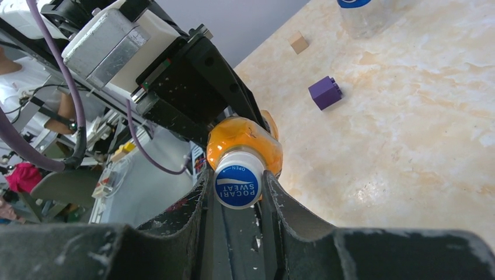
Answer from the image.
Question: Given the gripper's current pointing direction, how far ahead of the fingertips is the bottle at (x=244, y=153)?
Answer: Approximately 1.4 centimetres.

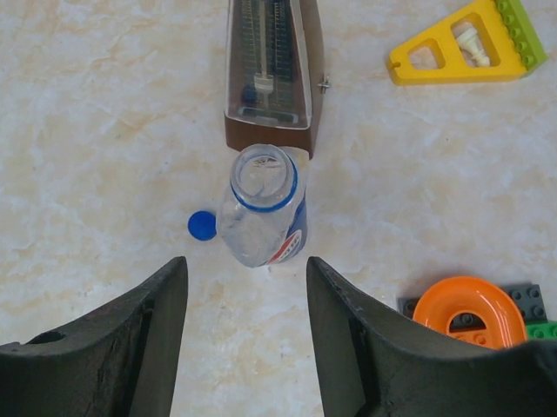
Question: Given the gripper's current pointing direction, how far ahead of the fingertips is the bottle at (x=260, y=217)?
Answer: Approximately 4.1 centimetres.

